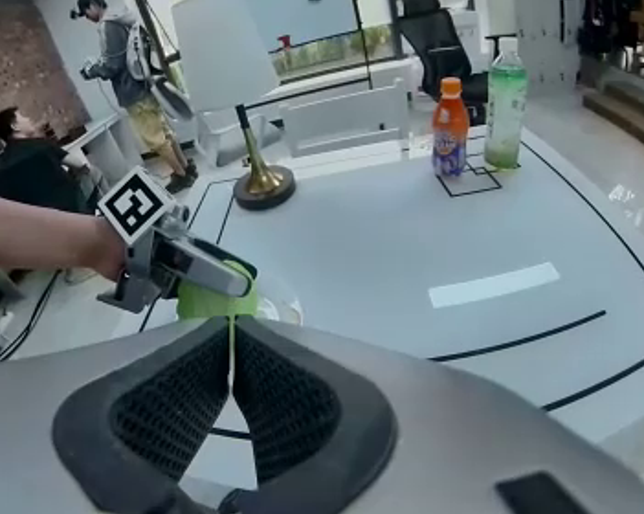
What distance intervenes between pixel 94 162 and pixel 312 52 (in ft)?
8.908

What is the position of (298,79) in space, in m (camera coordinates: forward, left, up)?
(2.582, 0.158, 1.847)

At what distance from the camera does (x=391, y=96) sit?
2.369ft

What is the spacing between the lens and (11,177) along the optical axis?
84.5 cm

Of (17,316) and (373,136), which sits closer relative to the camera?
(373,136)

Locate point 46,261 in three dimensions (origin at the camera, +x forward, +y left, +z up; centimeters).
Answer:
(20.0, 27.5, -2.3)

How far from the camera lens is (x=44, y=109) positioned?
63.48 inches

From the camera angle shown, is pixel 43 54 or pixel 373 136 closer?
pixel 373 136

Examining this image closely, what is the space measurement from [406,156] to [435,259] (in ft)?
0.887

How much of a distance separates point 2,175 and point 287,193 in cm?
162.4

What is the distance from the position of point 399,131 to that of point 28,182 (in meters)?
1.835

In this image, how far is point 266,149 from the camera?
1.629 m

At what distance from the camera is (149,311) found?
0.375 m

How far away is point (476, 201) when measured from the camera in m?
0.453

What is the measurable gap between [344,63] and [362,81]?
461mm

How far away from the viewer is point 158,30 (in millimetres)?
1970

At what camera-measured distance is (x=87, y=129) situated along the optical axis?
6.068ft

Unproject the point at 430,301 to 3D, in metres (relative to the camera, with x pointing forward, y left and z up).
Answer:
(0.354, -0.131, -0.056)

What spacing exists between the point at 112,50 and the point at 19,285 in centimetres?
222.0

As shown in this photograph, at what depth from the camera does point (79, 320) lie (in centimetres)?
137.0

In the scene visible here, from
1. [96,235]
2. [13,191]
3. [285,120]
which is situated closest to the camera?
[96,235]

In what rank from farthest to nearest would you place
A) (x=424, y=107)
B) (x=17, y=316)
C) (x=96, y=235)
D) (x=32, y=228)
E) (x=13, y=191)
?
(x=424, y=107)
(x=17, y=316)
(x=13, y=191)
(x=96, y=235)
(x=32, y=228)
